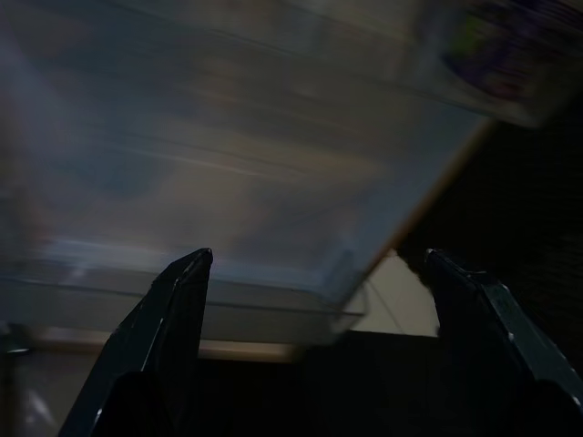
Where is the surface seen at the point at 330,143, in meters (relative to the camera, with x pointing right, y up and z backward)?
(0.040, 0.075, -0.360)

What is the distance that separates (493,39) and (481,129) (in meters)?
0.11

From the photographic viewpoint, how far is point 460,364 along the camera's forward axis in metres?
0.09

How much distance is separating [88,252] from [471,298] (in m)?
0.43

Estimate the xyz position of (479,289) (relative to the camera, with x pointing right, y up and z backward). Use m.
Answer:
(0.043, -0.016, -0.082)

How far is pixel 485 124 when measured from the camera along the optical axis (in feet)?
1.00

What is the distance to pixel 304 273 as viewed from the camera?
501 millimetres

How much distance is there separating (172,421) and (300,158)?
321 mm

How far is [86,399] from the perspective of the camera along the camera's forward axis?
6.1 centimetres

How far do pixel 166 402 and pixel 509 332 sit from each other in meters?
0.07

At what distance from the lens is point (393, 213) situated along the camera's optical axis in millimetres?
401

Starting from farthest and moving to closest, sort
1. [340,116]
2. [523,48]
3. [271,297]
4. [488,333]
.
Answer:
[271,297] → [340,116] → [523,48] → [488,333]

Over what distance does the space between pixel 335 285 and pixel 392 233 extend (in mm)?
110

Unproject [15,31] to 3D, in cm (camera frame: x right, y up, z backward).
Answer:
(-18.6, 12.8, -24.7)

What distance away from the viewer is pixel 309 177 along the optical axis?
1.292 feet

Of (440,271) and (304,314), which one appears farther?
(304,314)

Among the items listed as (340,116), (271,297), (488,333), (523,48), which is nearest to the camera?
(488,333)

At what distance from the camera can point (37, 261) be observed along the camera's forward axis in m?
0.40

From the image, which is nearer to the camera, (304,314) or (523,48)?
(523,48)

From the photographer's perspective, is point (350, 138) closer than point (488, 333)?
No

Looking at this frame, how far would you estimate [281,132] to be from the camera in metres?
0.35

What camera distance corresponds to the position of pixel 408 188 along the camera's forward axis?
38.0 centimetres

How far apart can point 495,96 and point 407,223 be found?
18.0 centimetres
